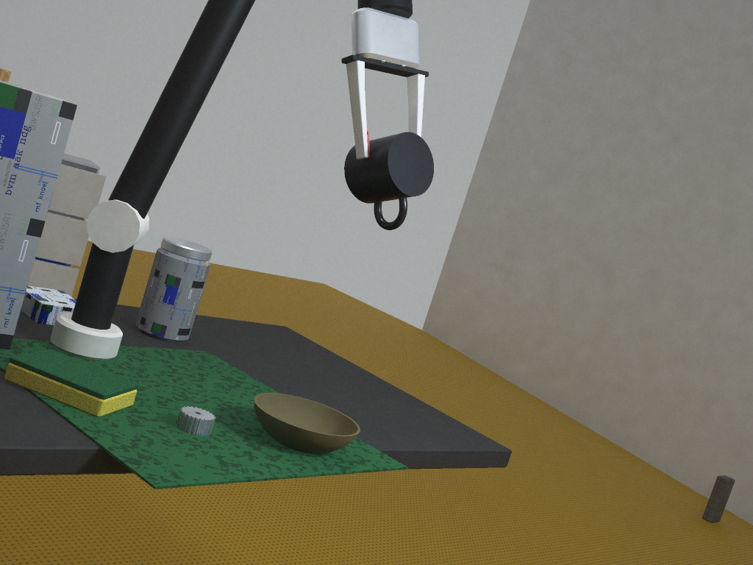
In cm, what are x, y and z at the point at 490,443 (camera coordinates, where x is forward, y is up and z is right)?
(134.7, -23.2, 16.3)

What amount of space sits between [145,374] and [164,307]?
19.7cm

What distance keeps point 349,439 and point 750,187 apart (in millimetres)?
4055

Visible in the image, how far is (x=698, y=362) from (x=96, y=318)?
4.000 m

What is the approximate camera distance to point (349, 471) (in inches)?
40.27

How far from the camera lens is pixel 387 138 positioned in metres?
1.121

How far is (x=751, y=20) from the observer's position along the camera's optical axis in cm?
479.5

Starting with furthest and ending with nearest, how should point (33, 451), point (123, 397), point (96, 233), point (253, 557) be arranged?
point (253, 557) → point (96, 233) → point (123, 397) → point (33, 451)

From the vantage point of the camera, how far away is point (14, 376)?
0.960m

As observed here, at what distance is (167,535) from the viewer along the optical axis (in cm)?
227.0

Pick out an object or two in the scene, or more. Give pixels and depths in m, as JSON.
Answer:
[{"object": "sponge", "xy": [71, 382], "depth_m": 0.946}, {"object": "jar", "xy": [173, 290], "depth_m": 1.320}]

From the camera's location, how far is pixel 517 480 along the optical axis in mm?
3704

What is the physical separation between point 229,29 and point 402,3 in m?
0.211

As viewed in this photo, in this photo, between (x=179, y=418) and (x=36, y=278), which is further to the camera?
(x=36, y=278)

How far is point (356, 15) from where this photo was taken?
1127mm

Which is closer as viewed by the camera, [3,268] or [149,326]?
[3,268]

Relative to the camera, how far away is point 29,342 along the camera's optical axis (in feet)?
3.672

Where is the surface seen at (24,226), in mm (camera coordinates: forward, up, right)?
(1037, 62, -389)
